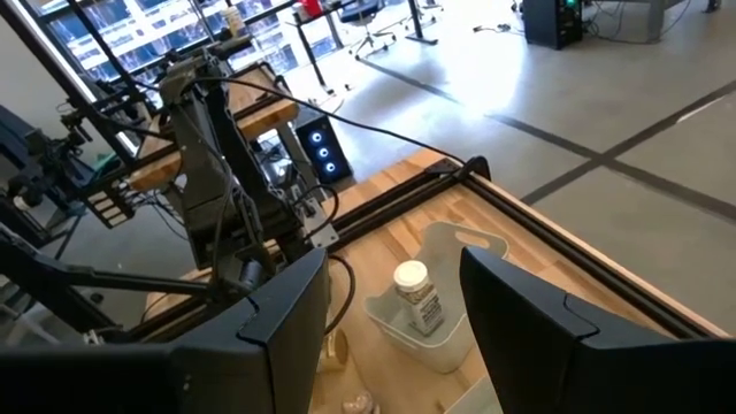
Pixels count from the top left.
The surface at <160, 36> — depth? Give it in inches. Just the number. 143.0
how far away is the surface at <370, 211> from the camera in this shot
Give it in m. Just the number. 0.798
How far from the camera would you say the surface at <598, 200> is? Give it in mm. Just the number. 1711
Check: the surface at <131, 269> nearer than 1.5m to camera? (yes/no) no
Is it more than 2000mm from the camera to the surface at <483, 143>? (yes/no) yes
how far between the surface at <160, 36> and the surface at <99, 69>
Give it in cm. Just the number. 65.5
